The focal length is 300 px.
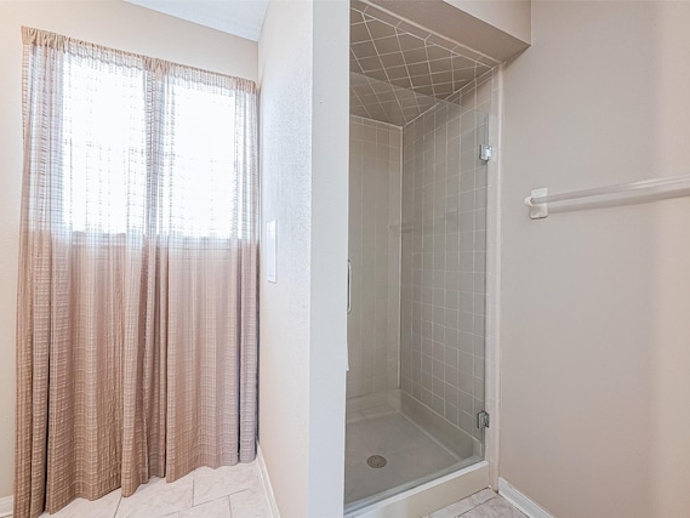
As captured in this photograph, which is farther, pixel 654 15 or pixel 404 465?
pixel 404 465

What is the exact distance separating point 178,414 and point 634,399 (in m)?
2.05

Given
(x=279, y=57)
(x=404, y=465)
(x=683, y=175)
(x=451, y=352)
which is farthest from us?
(x=451, y=352)

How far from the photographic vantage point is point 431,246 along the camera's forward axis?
6.46ft

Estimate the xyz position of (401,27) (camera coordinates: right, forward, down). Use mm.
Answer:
(263, 1336, -1051)

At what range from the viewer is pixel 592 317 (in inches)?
45.2

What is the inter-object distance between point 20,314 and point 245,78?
1.67 m

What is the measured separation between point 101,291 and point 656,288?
7.69 ft

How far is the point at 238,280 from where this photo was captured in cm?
179

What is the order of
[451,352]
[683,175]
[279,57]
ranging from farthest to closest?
[451,352] > [279,57] > [683,175]

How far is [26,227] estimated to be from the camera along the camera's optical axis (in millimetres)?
1386

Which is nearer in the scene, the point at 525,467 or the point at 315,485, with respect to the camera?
the point at 315,485

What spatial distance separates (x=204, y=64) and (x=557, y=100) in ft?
6.13

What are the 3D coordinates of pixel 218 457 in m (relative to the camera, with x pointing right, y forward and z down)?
(-0.71, 1.72, 1.13)

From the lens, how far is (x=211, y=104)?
1714 millimetres

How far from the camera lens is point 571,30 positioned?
121cm

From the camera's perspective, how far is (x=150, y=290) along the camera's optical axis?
1.60 metres

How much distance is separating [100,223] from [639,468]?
2.48 meters

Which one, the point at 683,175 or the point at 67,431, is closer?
the point at 683,175

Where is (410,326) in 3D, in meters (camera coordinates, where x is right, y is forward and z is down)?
(0.48, 2.10, 0.48)

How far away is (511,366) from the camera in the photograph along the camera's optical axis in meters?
1.49

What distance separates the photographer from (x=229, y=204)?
5.76ft

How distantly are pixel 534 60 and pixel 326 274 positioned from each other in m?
1.45
